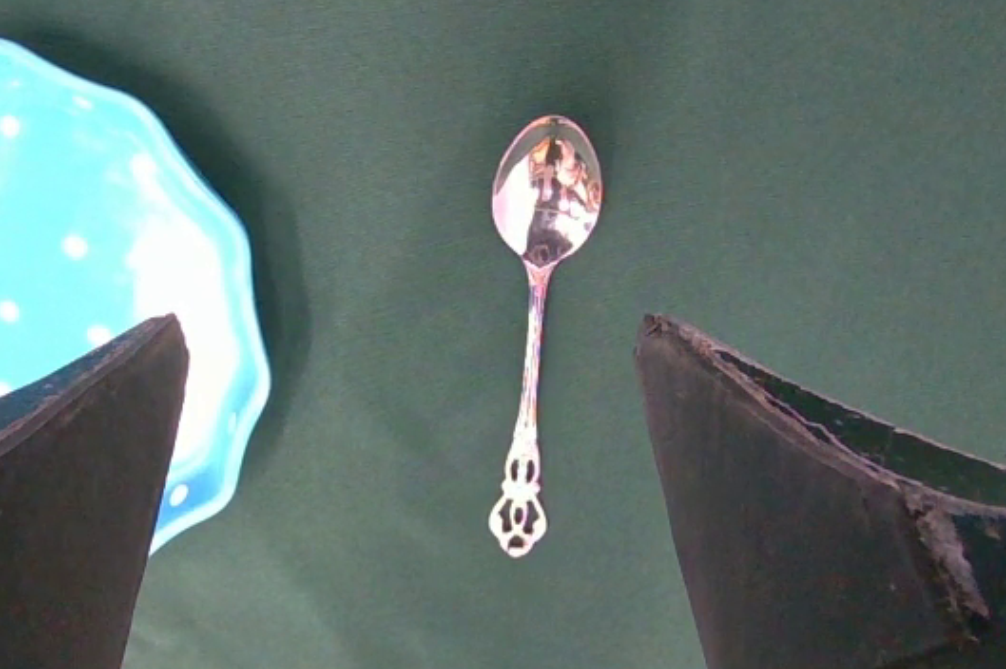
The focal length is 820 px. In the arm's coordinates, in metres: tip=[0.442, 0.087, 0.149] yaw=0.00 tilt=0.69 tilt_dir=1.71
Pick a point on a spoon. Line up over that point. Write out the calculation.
Spoon: at (548, 175)
Spot straight below the gripper: (456, 212)
Error right in the image ≈ 0.030 m
Error up in the image ≈ 0.016 m
Image right, in the arm's axes = (cos(yaw), sin(yaw)) = (cos(0.00), sin(0.00)) = (1.000, 0.000)
Image up, in the arm's axes = (-sin(yaw), cos(yaw)) = (0.000, 1.000)
Move = error right × image right + error up × image up = 0.030 × (1.000, 0.000) + 0.016 × (0.000, 1.000) = (0.030, 0.016) m
Target = tip + move = (0.442, 0.087) + (0.030, 0.016) = (0.472, 0.103) m
Length of the move = √(0.030² + 0.016²) = 0.034 m
Lined up to begin with (within 0.02 m)? 0.034 ≥ 0.02, so no
